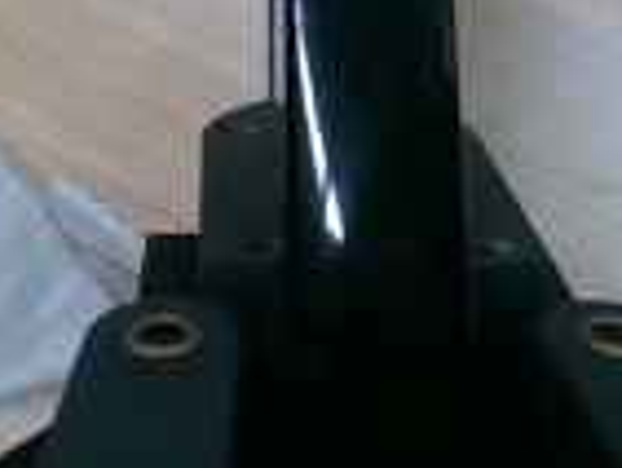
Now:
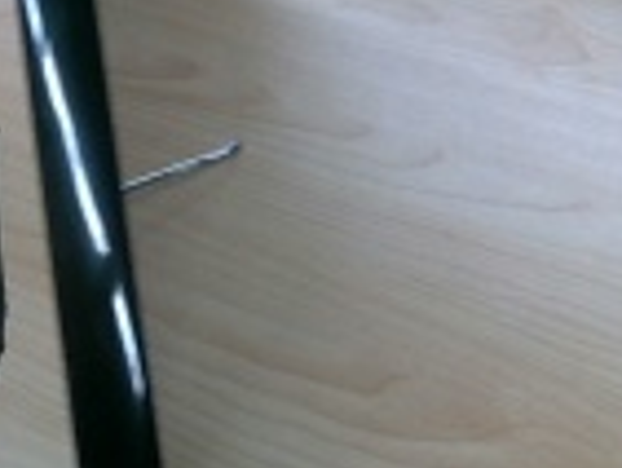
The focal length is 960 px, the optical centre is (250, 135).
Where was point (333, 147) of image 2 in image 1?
[574, 200]
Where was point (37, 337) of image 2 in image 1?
hidden
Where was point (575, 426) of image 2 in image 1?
out of view
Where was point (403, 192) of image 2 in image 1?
out of view
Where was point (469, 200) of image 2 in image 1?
out of view
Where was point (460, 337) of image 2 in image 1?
out of view
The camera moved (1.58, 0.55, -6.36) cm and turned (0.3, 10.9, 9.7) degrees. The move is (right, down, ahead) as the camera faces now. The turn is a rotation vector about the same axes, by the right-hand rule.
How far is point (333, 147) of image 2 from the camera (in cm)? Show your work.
In image 1: (574, 200)
Lens distortion: small
Corrected for the turn = (574, 200) rotated by (-0.3, -10.9, -9.7) degrees = (388, 164)
Parallax in x = 388 - 333 = 55 px
Pixels from centre = 388 - 250 = 138 px
Depth = (focal length · move right - pixels from centre · move ahead) / parallax = (960 · 1.58 - 138 · (-6.36)) / 55 = (1516.8 - (-877.68)) / 55 = 2394.48 / 55 = 43.5 cm
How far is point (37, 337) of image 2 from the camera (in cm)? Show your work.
In image 1: hidden, so can't triangulate
Estimated depth ≈ 43.7 cm
